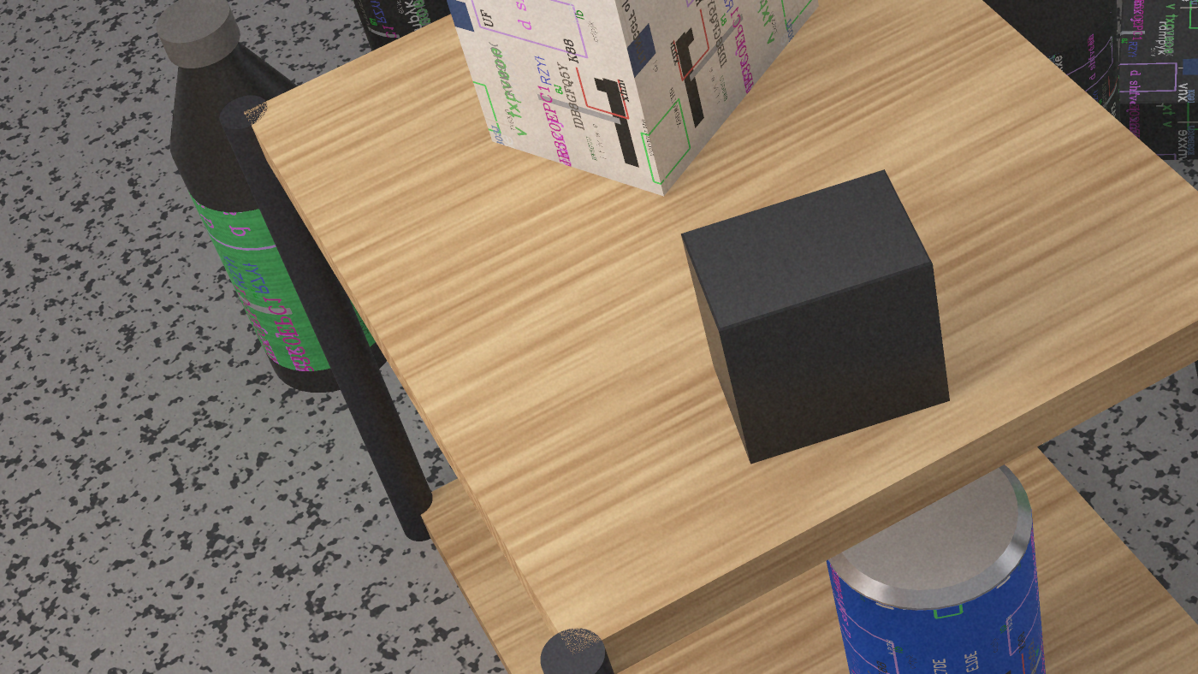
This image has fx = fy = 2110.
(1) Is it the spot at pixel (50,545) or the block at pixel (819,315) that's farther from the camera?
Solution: the spot at pixel (50,545)
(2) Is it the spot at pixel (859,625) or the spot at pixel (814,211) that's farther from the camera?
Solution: the spot at pixel (859,625)
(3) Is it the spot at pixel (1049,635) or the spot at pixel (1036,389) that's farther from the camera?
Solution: the spot at pixel (1049,635)
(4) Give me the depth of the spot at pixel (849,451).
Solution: ~0.562 m
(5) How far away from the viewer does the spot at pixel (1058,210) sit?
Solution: ~0.605 m
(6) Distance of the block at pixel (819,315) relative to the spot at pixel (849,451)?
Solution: ~0.049 m
